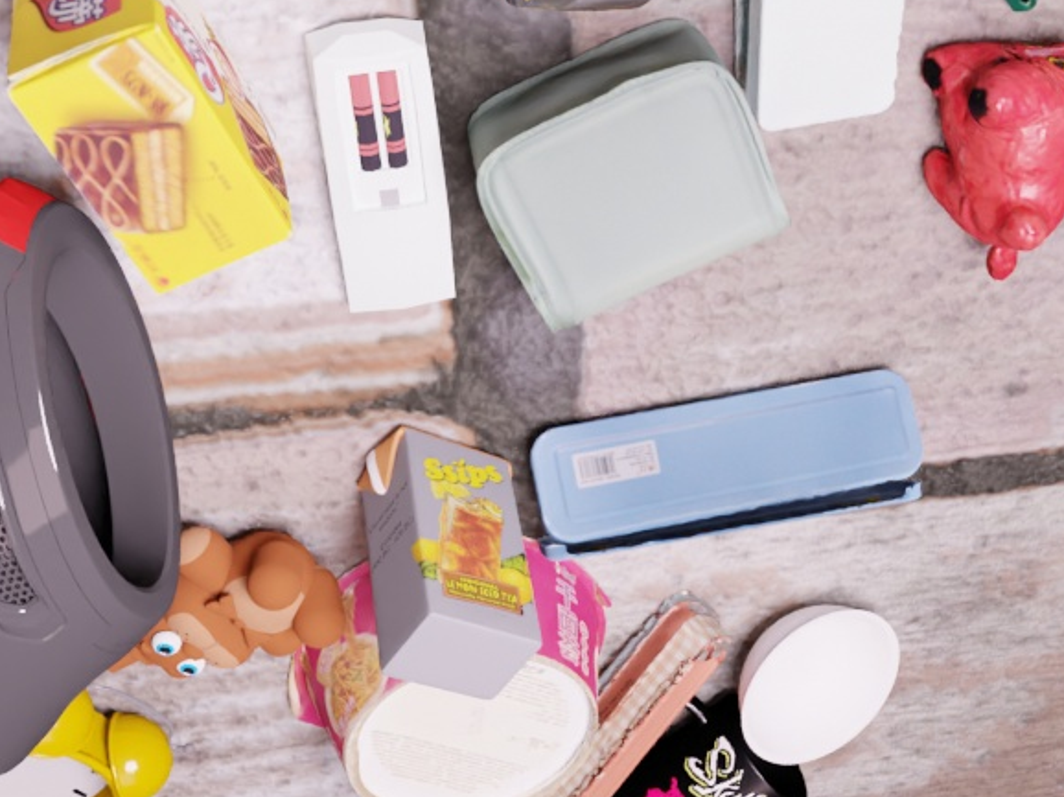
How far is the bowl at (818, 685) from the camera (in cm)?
102.1
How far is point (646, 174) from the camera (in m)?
0.712
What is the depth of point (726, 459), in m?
0.867
